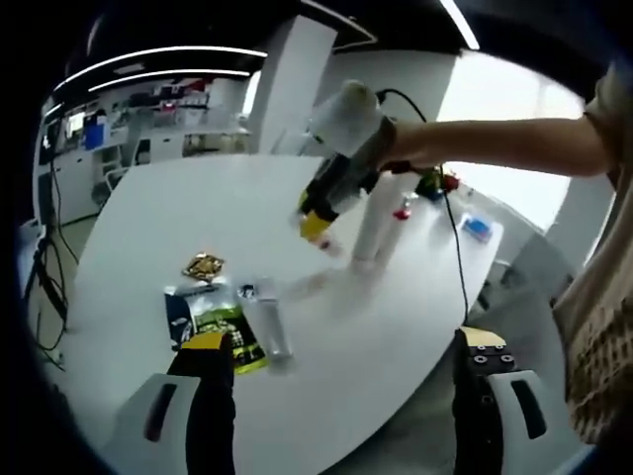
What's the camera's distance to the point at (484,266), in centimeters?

59.7 cm

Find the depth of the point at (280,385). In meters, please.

0.194 m

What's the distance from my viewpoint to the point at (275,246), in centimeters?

41.0 cm

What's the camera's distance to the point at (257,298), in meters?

0.292 m

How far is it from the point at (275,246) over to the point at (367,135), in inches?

11.5 in

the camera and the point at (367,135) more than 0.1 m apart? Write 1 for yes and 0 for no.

1

